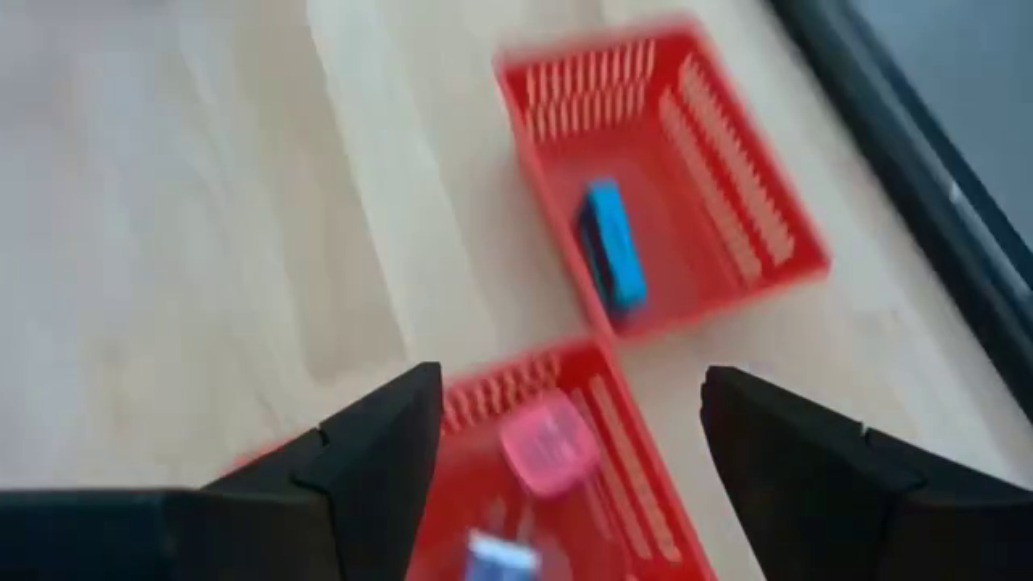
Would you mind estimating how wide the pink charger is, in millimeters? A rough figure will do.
34 mm
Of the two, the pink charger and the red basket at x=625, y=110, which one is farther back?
the red basket
